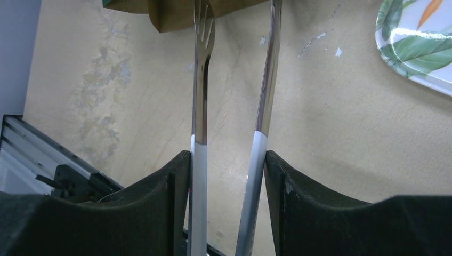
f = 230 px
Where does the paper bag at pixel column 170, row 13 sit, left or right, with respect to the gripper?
left
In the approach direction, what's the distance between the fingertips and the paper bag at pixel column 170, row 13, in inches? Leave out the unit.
7.5
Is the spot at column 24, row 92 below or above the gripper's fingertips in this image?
above
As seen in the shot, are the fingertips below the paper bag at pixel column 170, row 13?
yes
